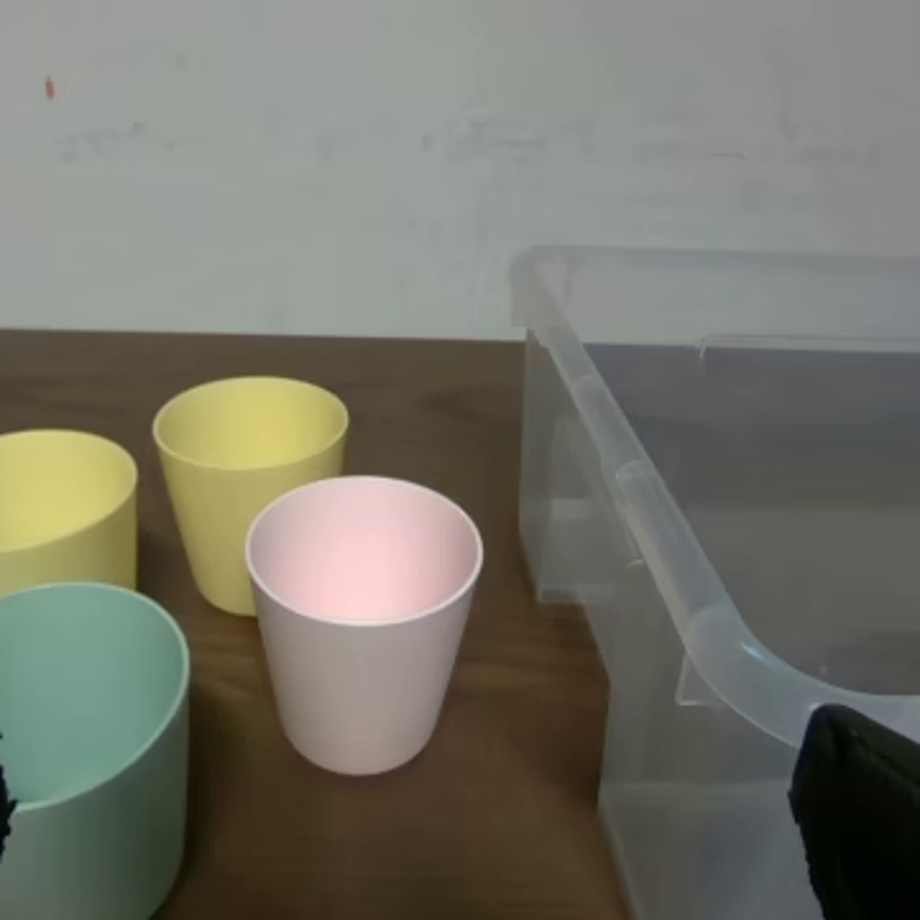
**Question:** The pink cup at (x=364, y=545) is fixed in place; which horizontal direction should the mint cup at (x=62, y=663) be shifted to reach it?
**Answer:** right

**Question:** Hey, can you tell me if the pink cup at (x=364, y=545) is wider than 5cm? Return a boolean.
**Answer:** True

